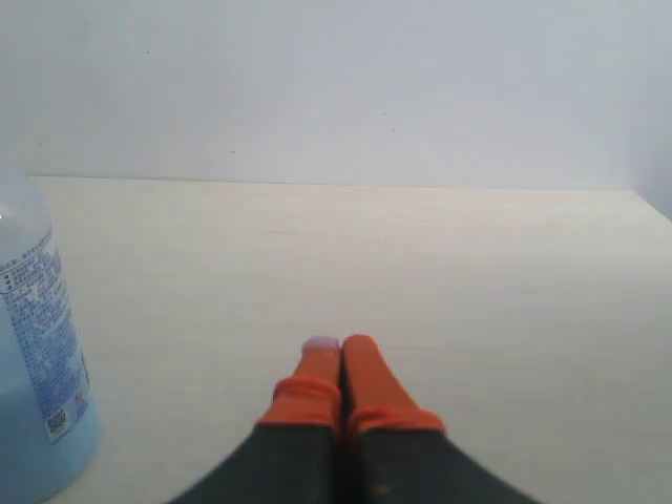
Can you tell me how I should move the hand, sideways, vertically and forward or back, to get to the blue bottle seen at [49, 425]?
(A) left 157 millimetres, down 127 millimetres, forward 134 millimetres
(B) left 157 millimetres, up 127 millimetres, forward 134 millimetres
(C) right 157 millimetres, up 127 millimetres, forward 134 millimetres
(D) right 157 millimetres, down 127 millimetres, forward 134 millimetres
A
